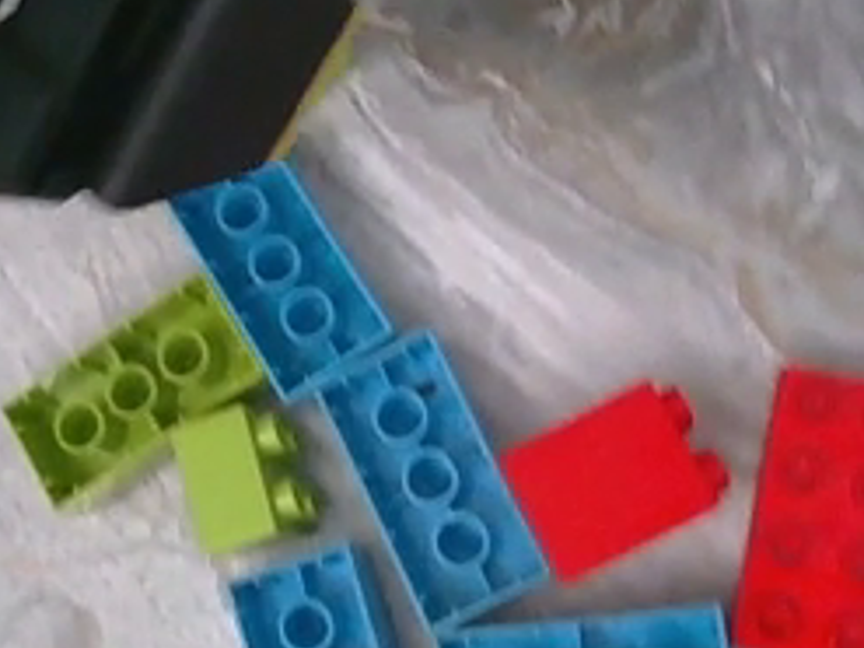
length of the light blue brick seen at [411, 432] (centimetres):
6.3
the light blue brick seen at [411, 432] measured width (centimetres):
3.0
real distance the small blue brick seen at [309, 316] to the red rectangular plastic brick seen at [844, 443] (centimetres):
12.6
